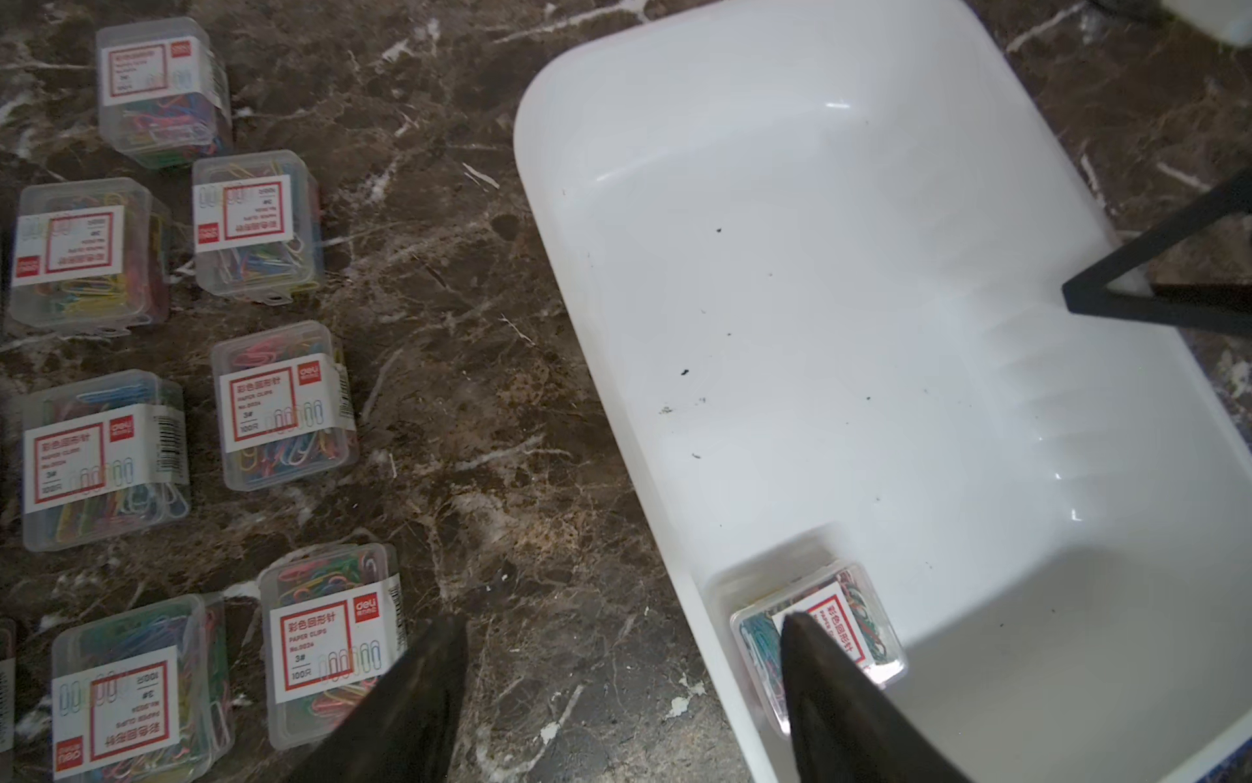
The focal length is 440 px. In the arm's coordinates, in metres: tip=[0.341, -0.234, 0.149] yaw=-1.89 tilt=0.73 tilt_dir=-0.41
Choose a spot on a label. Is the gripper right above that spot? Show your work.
Label: pixel (115, 705)
Going straight down, the gripper lands at: (600, 566)
Offset right in the image ≈ -0.197 m
Offset up in the image ≈ -0.046 m
Image right, in the arm's axes = (cos(yaw), sin(yaw)) = (cos(-1.89), sin(-1.89)) = (-0.314, -0.949)
Image up, in the arm's axes = (-sin(yaw), cos(yaw)) = (0.949, -0.314)
Move = offset right × image right + offset up × image up = -0.197 × (-0.314, -0.949) + (-0.046) × (0.949, -0.314) = (0.018, 0.201) m
Goal = tip + move = (0.341, -0.234) + (0.018, 0.201) = (0.359, -0.033) m
Length of the move = √(0.018² + 0.201²) = 0.202 m
Lined up (within 0.02 m)? 0.202 ≥ 0.02, so no
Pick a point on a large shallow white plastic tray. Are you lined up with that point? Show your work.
Large shallow white plastic tray: pixel (819, 218)
Going straight down, the gripper lands at: (600, 566)
Offset right in the image ≈ 0.131 m
Offset up in the image ≈ 0.188 m
Image right, in the arm's axes = (cos(yaw), sin(yaw)) = (cos(-1.89), sin(-1.89)) = (-0.314, -0.949)
Image up, in the arm's axes = (-sin(yaw), cos(yaw)) = (0.949, -0.314)
Move = offset right × image right + offset up × image up = 0.131 × (-0.314, -0.949) + 0.188 × (0.949, -0.314) = (0.137, -0.183) m
Goal = tip + move = (0.341, -0.234) + (0.137, -0.183) = (0.478, -0.417) m
Length of the move = √(0.137² + (-0.183)²) = 0.229 m
Lined up (within 0.02 m)? 0.229 ≥ 0.02, so no
